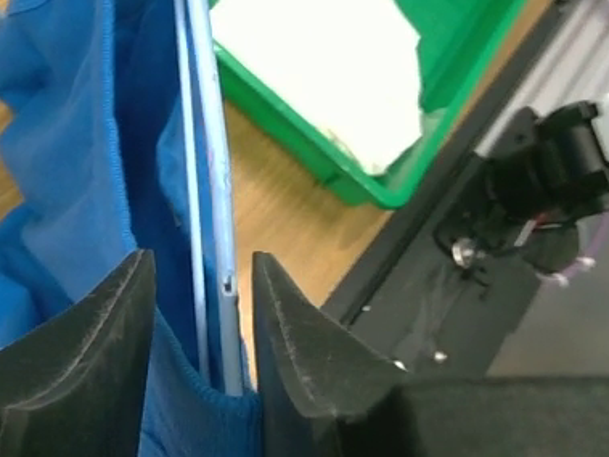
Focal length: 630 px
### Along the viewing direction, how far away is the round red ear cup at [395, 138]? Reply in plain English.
This image doesn't seem to have a round red ear cup in it.

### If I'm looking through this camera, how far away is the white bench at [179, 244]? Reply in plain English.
I can't find the white bench in this picture.

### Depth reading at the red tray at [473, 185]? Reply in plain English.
I don't see a red tray.

